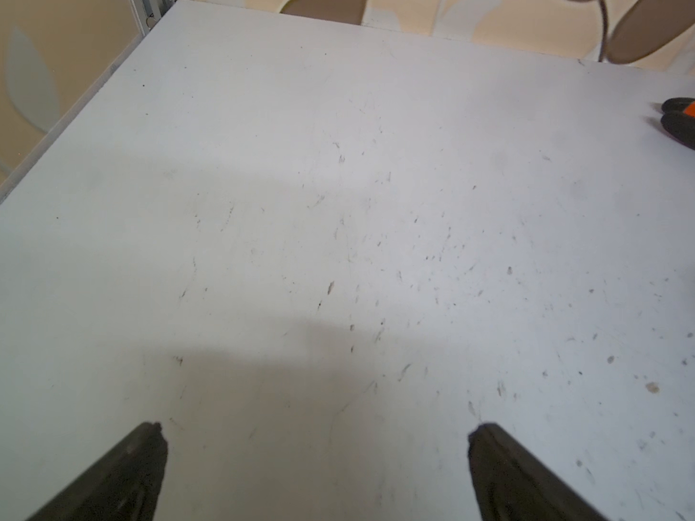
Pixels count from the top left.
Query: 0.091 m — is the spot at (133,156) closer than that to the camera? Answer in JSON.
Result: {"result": false}
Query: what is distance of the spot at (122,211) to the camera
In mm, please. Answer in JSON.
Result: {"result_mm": 184}
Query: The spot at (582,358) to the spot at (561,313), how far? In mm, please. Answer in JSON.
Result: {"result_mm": 24}
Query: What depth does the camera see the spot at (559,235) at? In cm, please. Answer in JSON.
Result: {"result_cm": 22.1}
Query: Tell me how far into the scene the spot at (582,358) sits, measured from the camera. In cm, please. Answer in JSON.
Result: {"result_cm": 17.7}
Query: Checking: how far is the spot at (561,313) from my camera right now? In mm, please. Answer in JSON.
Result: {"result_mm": 191}
